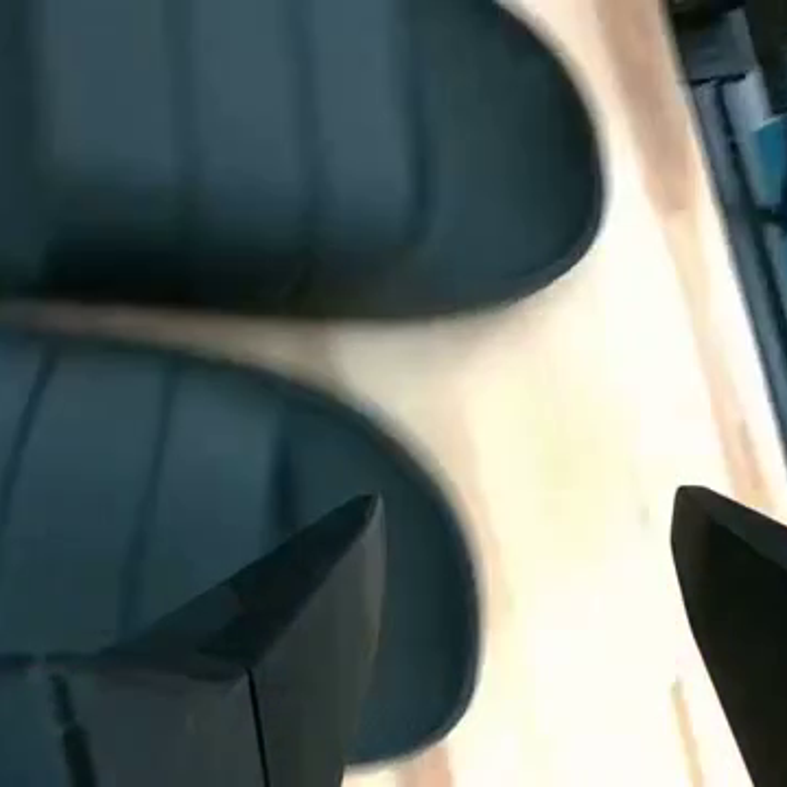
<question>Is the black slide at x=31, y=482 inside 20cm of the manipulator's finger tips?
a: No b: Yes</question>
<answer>b</answer>
